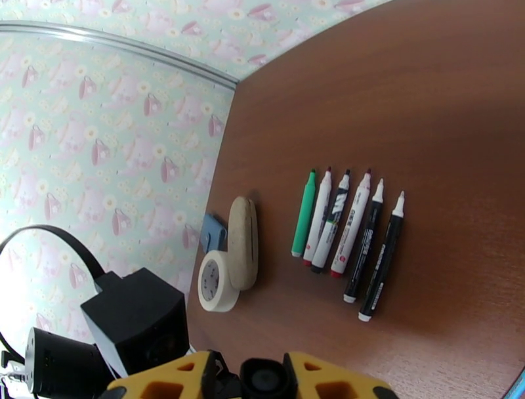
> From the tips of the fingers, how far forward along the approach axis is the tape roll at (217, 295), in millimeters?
306 mm in the pointing direction.
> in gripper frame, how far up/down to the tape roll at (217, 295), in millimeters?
Go 252 mm down.
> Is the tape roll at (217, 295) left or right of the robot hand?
The tape roll at (217, 295)? left.
